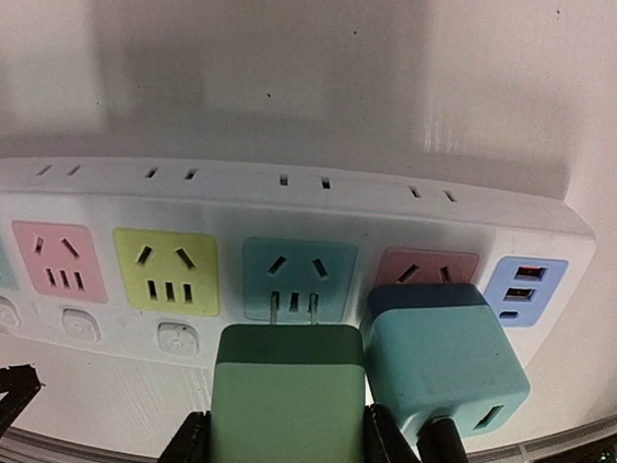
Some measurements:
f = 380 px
The Euclidean distance from the teal plug at [445, 364] to the blue socket at [299, 273] measures 50 mm.
The camera sees the blue socket at [299, 273] at a depth of 114 mm.
Of the surface at [405, 56] and the green plug at [287, 418], the one farther from the camera is the surface at [405, 56].
The depth of the surface at [392, 262] is 113 mm.
The range from the camera to the teal plug at [445, 364] is 94 mm.
The image puts the surface at [481, 31] at a depth of 104 mm.
